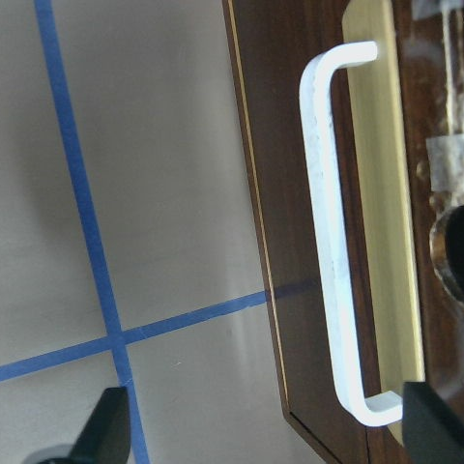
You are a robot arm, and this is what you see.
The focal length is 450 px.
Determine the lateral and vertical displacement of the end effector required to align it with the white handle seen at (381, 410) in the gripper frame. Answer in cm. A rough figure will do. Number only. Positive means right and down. 6, 3
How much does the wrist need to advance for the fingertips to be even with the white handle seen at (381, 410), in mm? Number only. 41
